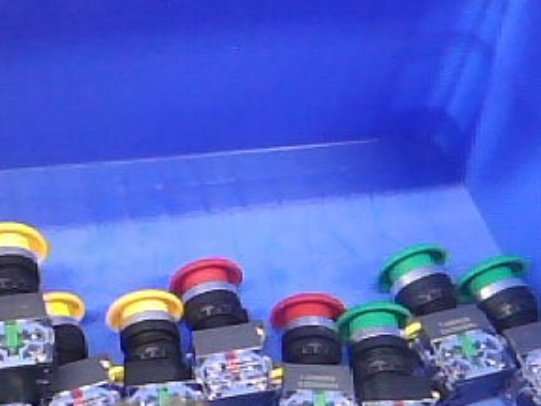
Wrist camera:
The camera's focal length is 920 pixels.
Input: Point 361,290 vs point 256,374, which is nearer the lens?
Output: point 256,374
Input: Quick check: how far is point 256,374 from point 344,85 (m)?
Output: 0.193
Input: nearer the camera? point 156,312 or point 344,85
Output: point 156,312
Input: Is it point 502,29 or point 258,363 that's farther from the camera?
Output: point 502,29
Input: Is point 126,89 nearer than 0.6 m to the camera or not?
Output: Yes
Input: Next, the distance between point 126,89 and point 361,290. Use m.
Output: 0.166
